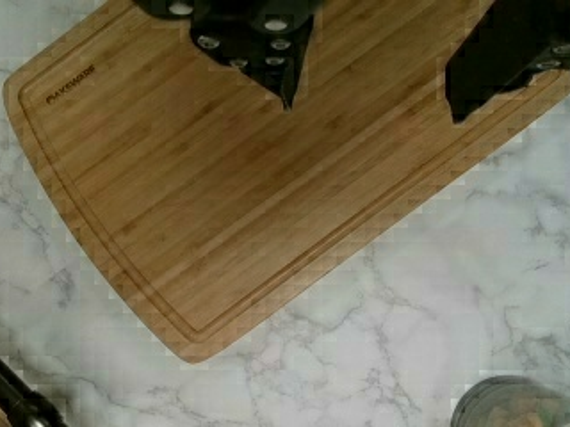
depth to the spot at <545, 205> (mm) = 462
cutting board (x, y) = <237, 178>
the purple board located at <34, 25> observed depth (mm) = Not in view
